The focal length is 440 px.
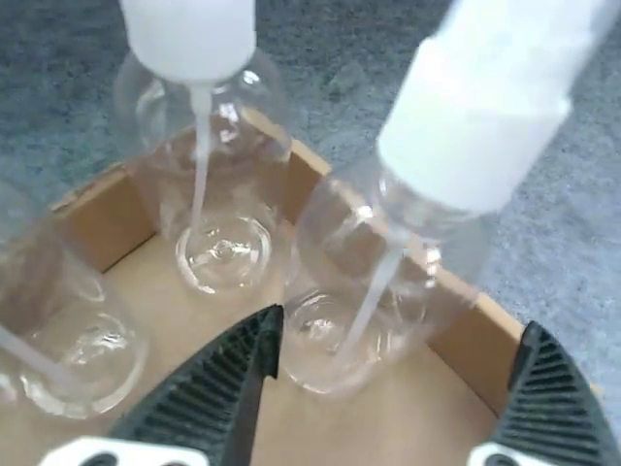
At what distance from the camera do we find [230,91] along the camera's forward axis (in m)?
0.087

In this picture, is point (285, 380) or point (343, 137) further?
point (343, 137)

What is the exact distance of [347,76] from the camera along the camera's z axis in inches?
9.16

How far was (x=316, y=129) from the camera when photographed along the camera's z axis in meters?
0.214

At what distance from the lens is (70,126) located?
193 millimetres

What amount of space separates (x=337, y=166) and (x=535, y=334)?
12.0 centimetres

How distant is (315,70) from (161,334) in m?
0.153

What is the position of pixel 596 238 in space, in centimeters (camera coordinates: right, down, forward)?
(12.9, 0.2, 20.5)

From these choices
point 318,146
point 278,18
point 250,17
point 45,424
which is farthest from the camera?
point 278,18

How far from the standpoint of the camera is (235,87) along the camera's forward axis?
0.087m

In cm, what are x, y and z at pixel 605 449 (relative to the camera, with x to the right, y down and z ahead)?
(4.9, 3.8, 7.5)

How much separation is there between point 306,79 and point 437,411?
167 millimetres

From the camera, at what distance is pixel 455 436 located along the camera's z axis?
15.5 cm

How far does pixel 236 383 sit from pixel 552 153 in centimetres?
20.5

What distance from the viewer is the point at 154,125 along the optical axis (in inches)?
3.53

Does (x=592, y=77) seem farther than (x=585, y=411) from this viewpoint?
Yes

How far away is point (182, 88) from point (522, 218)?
0.173m

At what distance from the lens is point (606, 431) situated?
0.262 feet

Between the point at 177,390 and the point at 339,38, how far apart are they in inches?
8.42

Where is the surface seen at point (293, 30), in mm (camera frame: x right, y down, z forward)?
(-15, -112, 241)

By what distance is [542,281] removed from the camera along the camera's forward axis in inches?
7.54

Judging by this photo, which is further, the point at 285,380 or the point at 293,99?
the point at 293,99

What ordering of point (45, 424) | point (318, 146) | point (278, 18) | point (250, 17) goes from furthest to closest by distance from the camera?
point (278, 18) > point (318, 146) > point (45, 424) > point (250, 17)
